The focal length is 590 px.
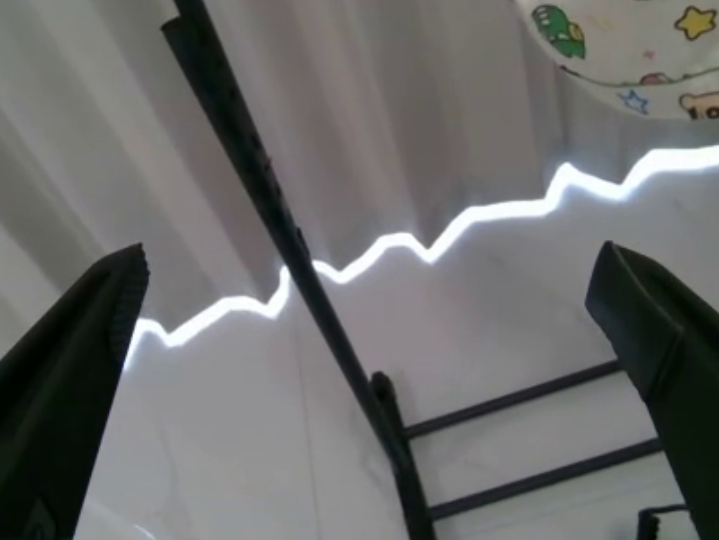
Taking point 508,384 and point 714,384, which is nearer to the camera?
point 714,384

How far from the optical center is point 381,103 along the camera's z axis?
1063 millimetres

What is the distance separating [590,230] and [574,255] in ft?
0.229

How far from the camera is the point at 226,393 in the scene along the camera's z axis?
104.5 cm

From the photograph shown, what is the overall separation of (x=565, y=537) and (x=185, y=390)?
679 mm

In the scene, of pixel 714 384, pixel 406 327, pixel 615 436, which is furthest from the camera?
pixel 406 327

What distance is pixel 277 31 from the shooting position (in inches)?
37.38

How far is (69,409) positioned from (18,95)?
958 mm

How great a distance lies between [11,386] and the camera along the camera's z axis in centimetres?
15.0

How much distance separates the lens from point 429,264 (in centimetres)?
115.4

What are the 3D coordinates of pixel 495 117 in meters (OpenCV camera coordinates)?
(0.258, -0.290, 1.134)

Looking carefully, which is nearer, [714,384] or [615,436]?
[714,384]

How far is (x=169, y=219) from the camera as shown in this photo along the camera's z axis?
3.704 feet

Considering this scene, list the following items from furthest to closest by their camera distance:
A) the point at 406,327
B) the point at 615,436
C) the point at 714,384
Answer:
the point at 406,327
the point at 615,436
the point at 714,384

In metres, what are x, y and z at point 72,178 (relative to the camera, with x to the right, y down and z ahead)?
(-0.526, -0.168, 1.034)

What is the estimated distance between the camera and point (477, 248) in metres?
1.150

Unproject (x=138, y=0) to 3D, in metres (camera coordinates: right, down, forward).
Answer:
(-0.336, -0.410, 0.869)

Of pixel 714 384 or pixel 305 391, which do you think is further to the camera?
pixel 305 391

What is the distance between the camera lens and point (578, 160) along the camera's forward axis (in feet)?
4.009

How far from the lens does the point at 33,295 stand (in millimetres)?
1150

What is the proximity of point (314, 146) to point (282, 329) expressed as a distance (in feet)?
1.161

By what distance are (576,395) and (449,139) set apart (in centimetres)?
53.0

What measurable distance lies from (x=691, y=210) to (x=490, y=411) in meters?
0.549
